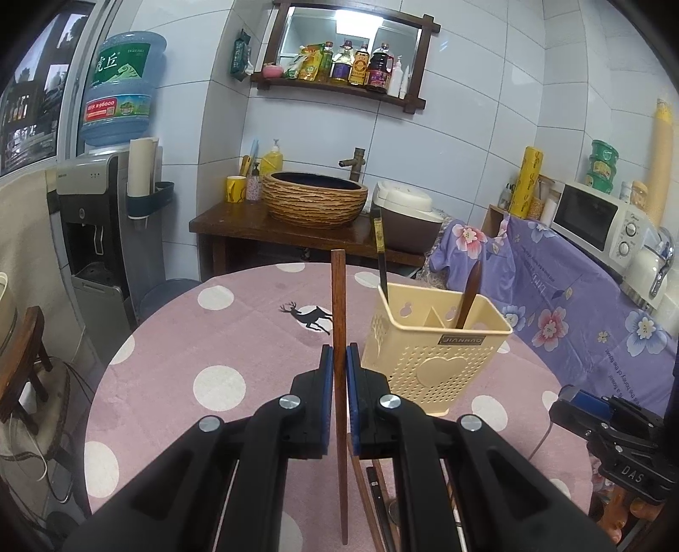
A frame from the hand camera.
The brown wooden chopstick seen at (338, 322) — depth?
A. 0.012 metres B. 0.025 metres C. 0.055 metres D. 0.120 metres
D

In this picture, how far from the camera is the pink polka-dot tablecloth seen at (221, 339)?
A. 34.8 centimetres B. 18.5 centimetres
A

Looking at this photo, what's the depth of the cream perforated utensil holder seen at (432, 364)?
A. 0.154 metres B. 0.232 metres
B

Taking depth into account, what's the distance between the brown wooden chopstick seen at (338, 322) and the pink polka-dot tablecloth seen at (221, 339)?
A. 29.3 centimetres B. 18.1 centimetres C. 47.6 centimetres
A

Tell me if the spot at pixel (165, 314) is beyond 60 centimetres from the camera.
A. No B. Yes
A

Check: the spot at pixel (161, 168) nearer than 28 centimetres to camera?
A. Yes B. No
B

